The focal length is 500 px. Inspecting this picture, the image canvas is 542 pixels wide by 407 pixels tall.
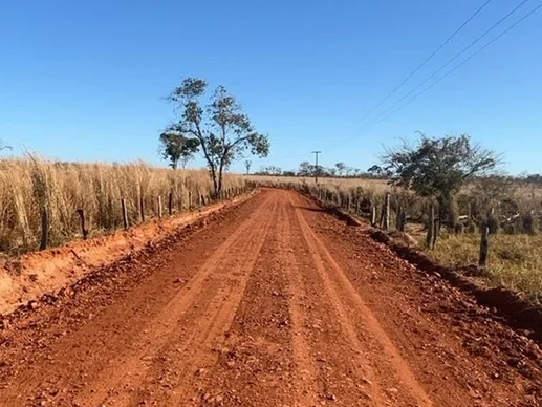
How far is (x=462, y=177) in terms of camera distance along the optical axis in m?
25.7

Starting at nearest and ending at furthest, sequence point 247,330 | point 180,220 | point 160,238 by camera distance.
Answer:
point 247,330 → point 160,238 → point 180,220

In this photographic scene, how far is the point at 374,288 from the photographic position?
8666 mm

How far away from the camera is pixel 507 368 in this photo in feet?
16.8

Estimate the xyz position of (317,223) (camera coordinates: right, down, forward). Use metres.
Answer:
(1.95, 0.87, 21.13)

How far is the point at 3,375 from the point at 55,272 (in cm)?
434

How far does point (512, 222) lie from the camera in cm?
2378

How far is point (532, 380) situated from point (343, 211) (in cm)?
2493

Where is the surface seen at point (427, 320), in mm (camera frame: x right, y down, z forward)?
(2153, 1611, 6835)

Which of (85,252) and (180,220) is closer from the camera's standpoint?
(85,252)

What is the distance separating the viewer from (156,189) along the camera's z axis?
829 inches

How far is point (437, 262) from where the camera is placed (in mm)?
11237

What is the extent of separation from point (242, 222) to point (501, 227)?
12.8 metres

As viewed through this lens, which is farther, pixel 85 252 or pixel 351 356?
pixel 85 252

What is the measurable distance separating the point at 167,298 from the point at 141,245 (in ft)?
19.5

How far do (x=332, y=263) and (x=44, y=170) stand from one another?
6.89 meters

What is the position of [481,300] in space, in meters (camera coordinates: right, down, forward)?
(3.43, 1.58, 8.05)

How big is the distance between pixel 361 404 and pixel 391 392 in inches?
16.2

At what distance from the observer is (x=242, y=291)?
26.8 ft

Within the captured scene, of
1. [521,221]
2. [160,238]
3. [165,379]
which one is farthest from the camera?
[521,221]

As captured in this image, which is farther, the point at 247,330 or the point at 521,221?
the point at 521,221

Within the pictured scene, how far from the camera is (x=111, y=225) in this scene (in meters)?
15.3

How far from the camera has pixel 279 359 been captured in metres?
5.19
